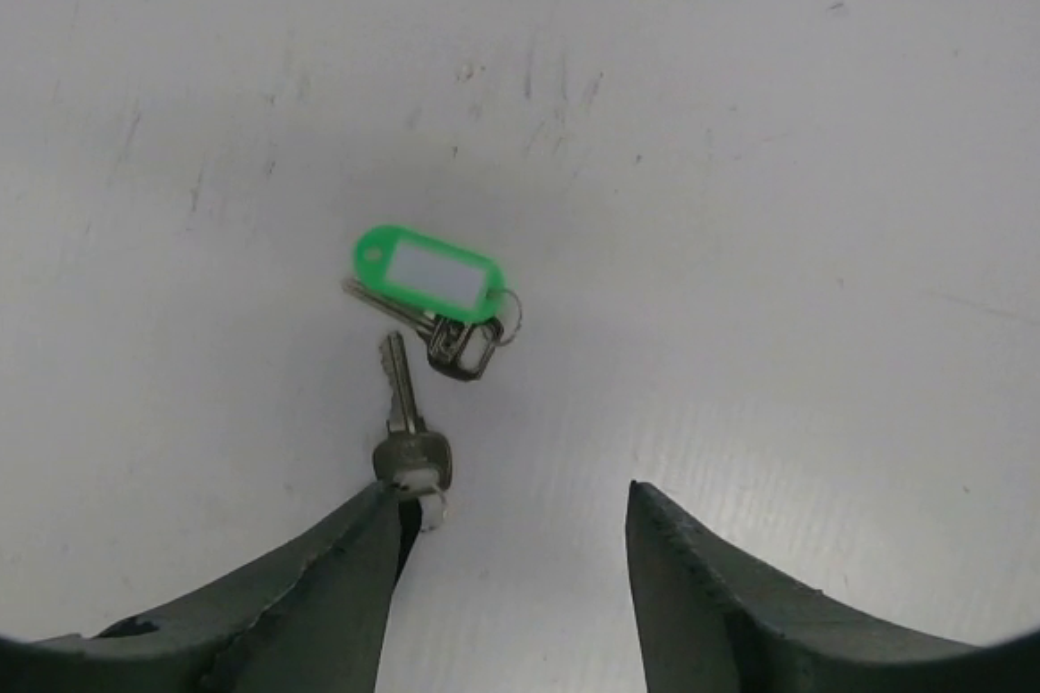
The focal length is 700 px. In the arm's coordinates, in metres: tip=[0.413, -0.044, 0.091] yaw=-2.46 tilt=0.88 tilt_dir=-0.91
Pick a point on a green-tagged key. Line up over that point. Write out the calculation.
Green-tagged key: at (404, 265)
Spot straight below the gripper: (514, 469)
Gap right in the picture ≈ -0.034 m
Gap up in the picture ≈ 0.063 m
Picture right, in the arm's axes = (cos(yaw), sin(yaw)) = (cos(-2.46), sin(-2.46)) = (-0.777, -0.630)
Picture up, in the arm's axes = (-sin(yaw), cos(yaw)) = (0.630, -0.777)
Move = gap right · picture right + gap up · picture up = -0.034 · (-0.777, -0.630) + 0.063 · (0.630, -0.777) = (0.066, -0.028) m
Target = tip + move = (0.413, -0.044) + (0.066, -0.028) = (0.479, -0.072) m
Distance to move = √(0.066² + (-0.028)²) = 0.072 m
Lined up to begin with (within 0.02 m)? 0.072 ≥ 0.02, so no
